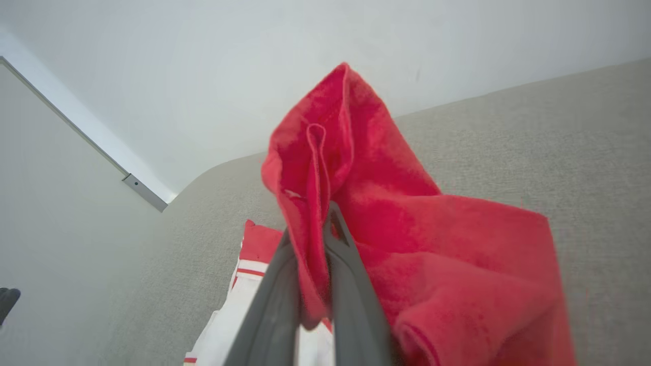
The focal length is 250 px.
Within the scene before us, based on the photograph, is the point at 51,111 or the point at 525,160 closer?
the point at 525,160

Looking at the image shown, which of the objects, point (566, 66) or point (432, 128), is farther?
point (566, 66)

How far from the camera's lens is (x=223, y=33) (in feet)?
1.836

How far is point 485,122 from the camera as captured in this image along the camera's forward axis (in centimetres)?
28.5

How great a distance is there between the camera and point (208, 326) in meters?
0.233

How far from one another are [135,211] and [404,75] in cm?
121.2

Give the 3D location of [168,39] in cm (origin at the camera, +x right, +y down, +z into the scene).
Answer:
(-39.6, -41.0, 61.2)

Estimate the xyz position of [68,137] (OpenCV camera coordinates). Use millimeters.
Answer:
(-973, -245, 902)

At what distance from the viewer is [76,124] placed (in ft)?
2.884

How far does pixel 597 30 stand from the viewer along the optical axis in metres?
0.354

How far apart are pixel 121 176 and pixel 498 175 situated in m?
1.353

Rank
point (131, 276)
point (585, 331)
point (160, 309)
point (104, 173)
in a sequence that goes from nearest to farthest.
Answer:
point (585, 331), point (160, 309), point (131, 276), point (104, 173)

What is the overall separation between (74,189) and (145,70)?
1.837 feet

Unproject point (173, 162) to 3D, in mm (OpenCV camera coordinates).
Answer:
(-591, -153, 961)

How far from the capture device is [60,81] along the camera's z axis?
0.859 meters

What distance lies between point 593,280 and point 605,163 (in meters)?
0.105

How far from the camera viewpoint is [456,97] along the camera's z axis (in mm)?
492

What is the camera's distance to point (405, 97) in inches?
20.73

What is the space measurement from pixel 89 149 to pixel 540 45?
1424 millimetres

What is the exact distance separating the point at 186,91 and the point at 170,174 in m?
0.449

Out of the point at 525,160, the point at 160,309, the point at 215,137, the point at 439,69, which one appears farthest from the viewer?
the point at 215,137

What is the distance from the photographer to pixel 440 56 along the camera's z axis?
456 millimetres

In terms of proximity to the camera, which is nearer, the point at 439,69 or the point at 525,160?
the point at 525,160
